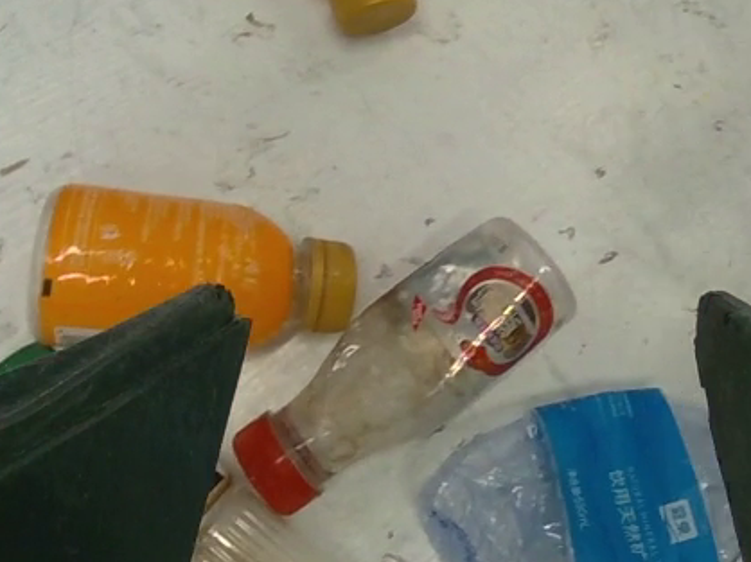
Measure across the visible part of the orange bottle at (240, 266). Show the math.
Actual size ≈ 11.6 cm
Opposite edges: (35, 266), (354, 266)
Apparent size = 354 − 35 = 319 px
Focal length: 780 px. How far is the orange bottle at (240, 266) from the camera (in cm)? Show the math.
Distance from the camera = focal length × actual size ÷ apparent size = 780 × 11.6 ÷ 319 = 28.4 cm
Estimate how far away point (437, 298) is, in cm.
31.9
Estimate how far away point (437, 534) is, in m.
0.32
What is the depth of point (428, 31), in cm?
40.0
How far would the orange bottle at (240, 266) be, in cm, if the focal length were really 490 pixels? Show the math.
Distance from the camera = focal length × actual size ÷ apparent size = 490 × 11.6 ÷ 319 = 17.8 cm
